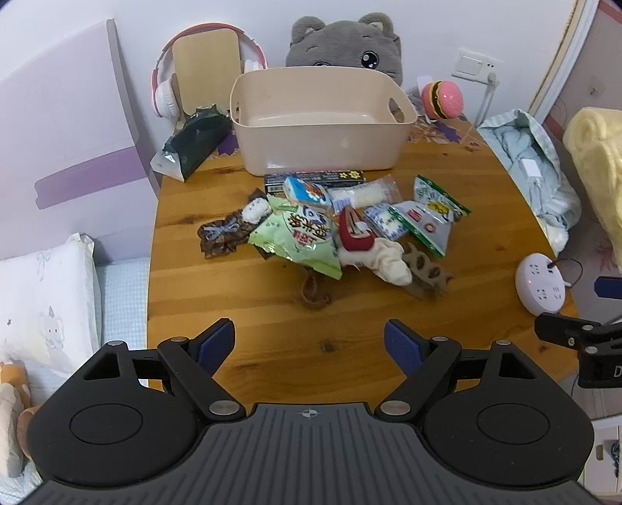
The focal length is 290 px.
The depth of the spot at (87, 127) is 14.3 inches.
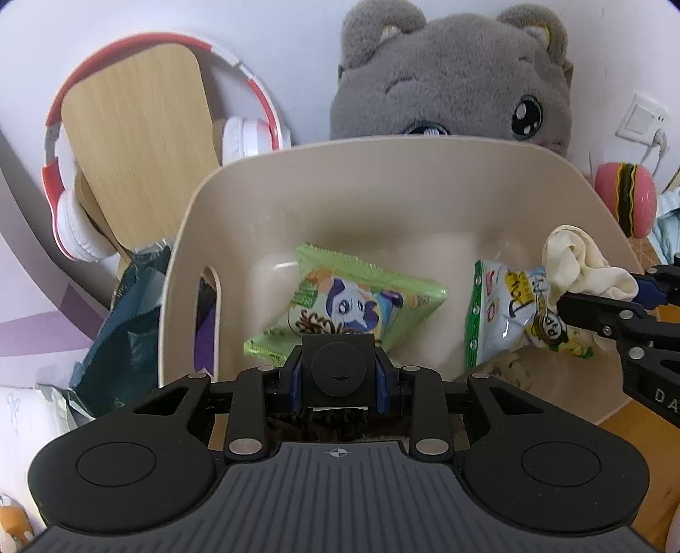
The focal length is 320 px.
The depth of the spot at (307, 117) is 8.9 inches.
